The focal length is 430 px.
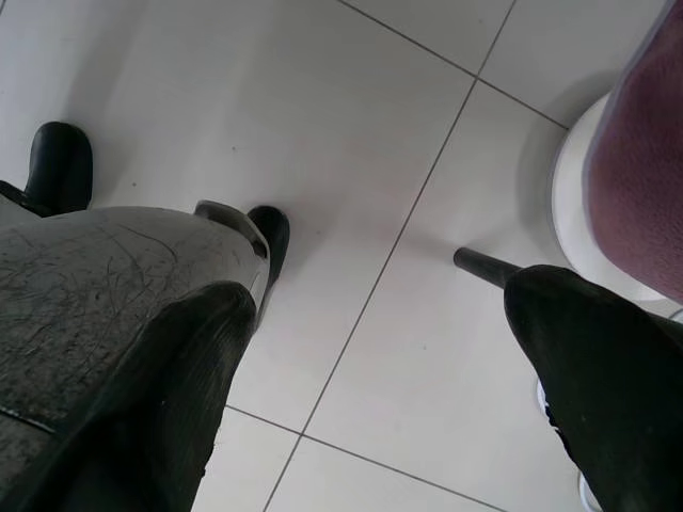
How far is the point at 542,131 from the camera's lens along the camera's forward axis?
0.606 meters

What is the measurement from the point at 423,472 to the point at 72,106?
0.723 m

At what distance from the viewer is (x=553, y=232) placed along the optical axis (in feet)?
2.043

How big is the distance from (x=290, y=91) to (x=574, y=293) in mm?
543

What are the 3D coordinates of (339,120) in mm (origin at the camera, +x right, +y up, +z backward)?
(-2, 172, -579)

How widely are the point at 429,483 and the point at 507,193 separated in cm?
46.5

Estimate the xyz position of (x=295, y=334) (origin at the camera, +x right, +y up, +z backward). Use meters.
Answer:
(-0.067, -0.124, -0.617)

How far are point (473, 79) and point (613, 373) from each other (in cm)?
59.0

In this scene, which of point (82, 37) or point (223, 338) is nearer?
point (223, 338)

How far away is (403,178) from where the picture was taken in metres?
0.601

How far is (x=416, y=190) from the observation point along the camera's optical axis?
60.6cm

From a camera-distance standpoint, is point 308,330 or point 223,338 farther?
point 308,330

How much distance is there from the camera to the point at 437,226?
619 millimetres

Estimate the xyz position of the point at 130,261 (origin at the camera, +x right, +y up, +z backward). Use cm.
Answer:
(-5.7, -0.4, -11.6)

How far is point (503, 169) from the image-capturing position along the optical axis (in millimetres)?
612

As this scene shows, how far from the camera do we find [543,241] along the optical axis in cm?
62.8

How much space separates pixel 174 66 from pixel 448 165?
388 millimetres

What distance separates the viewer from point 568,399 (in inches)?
3.12

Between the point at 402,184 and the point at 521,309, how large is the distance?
51.9 cm

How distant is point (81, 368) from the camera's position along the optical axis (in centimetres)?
7.9
